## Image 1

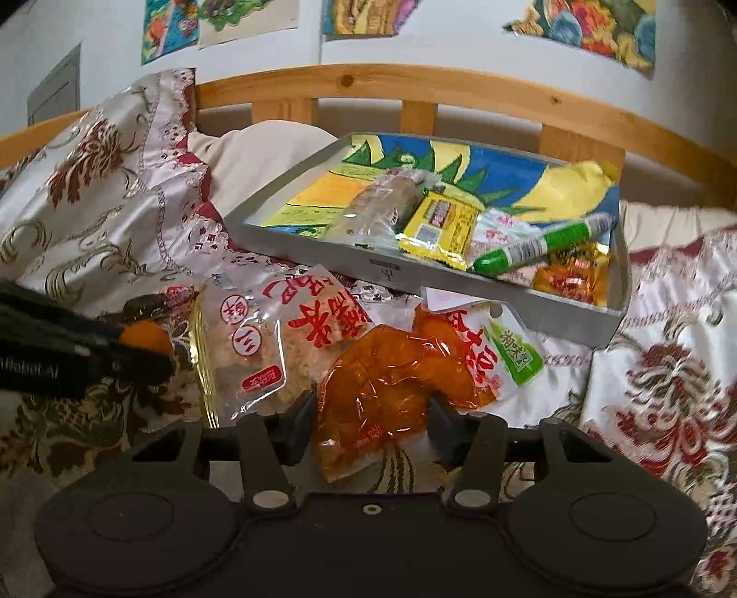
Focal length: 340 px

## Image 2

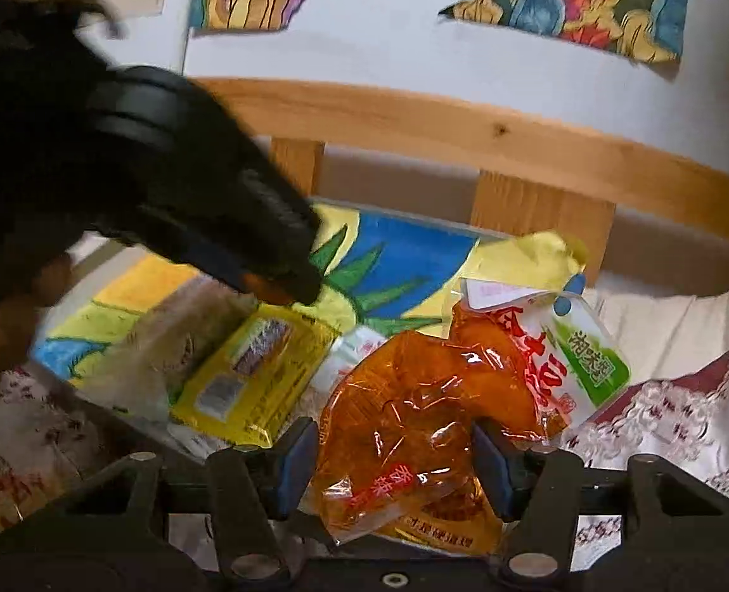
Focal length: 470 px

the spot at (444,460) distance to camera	5.1 in
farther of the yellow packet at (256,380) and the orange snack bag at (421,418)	The yellow packet
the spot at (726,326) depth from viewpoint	9.3 in
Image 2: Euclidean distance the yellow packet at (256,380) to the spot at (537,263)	8.3 in
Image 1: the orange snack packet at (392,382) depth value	5.4 in
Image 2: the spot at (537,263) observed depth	12.7 in
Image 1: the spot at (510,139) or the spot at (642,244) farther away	The spot at (510,139)
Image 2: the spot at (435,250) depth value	14.3 in
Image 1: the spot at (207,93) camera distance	19.1 in
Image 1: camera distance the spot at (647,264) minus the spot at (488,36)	-5.1 in
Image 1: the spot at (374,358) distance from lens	5.6 in
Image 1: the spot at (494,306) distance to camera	6.3 in
